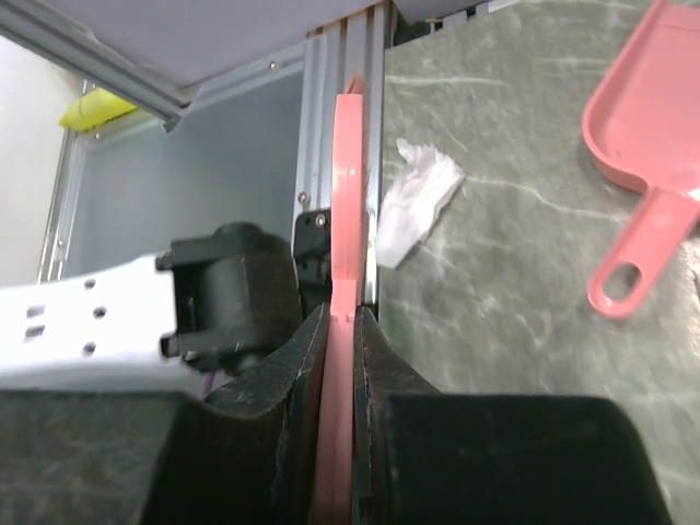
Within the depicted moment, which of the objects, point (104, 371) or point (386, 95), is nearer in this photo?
point (104, 371)

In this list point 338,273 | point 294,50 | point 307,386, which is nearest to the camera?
point 307,386

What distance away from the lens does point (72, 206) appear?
2.059 feet

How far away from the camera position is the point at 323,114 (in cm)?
41.0

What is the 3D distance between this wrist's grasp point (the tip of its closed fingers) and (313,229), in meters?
0.239

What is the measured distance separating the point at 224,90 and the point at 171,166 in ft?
0.374

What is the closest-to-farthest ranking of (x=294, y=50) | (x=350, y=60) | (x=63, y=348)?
(x=63, y=348) < (x=350, y=60) < (x=294, y=50)

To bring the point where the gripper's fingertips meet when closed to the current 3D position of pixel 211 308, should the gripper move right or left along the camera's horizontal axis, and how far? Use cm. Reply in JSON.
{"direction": "left", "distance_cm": 7.4}

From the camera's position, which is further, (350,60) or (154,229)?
(154,229)

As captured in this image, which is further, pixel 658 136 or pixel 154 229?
pixel 154 229

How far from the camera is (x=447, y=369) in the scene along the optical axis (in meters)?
0.305

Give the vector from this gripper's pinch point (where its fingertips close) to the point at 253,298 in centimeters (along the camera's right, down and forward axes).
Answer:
(-5.2, 0.2, 8.6)

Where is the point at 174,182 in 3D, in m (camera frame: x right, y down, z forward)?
(-0.220, -0.093, 0.512)

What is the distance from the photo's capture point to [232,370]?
0.781 ft

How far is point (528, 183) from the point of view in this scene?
0.988ft

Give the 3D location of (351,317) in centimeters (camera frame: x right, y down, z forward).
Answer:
(-0.2, 1.7, 12.6)

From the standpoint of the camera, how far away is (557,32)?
311 millimetres

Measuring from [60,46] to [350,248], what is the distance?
0.458 metres

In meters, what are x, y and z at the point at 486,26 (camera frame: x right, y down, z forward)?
(0.103, -0.187, 0.343)

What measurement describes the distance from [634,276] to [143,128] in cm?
58.0

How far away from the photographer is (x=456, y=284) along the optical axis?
31.4 cm

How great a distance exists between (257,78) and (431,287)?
1.021ft

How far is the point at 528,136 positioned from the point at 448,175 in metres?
0.062

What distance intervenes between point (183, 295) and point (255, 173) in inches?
9.23

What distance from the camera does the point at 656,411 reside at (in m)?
0.240

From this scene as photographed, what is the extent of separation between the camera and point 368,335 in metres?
0.109

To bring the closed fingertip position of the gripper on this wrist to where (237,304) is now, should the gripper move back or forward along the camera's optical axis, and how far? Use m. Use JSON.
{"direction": "forward", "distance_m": 0.083}
